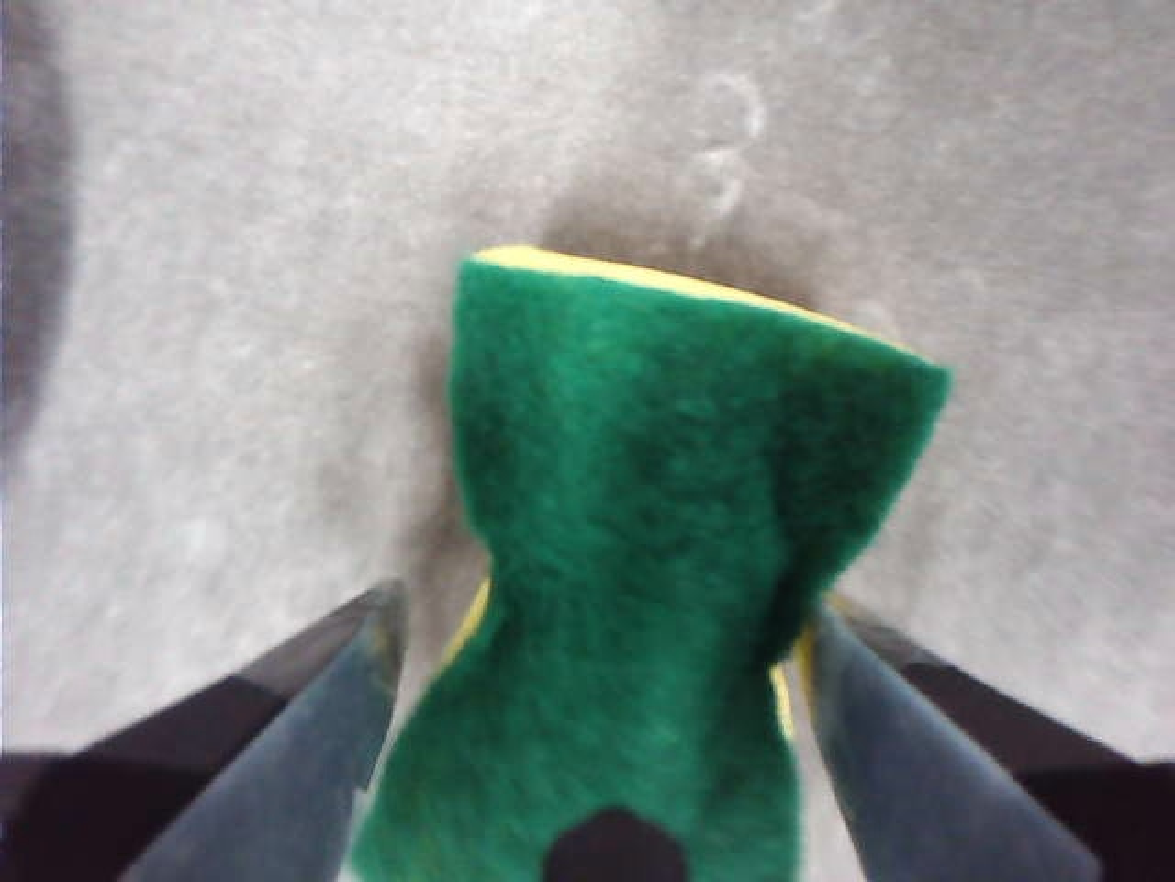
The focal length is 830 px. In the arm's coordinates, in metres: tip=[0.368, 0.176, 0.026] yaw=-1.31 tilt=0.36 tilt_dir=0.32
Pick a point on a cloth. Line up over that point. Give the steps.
Cloth: at (643, 609)
Going straight down, the gripper lands at: (601, 598)
Gap right in the image ~ 0.006 m
Gap up in the image ~ 0.004 m
Image right, in the arm's axes = (cos(yaw), sin(yaw)) = (cos(-1.31), sin(-1.31)) = (0.258, -0.966)
Image up, in the arm's axes = (-sin(yaw), cos(yaw)) = (0.966, 0.258)
Move = gap right * image right + gap up * image up = 0.006 * (0.258, -0.966) + 0.004 * (0.966, 0.258) = (0.005, -0.005) m
Goal = tip + move = (0.368, 0.176) + (0.005, -0.005) = (0.373, 0.171) m
Length of the move = sqrt(0.005**2 + (-0.005)**2) = 0.007 m
Lined up to begin with (within 0.02 m)? 0.007 < 0.02, so yes
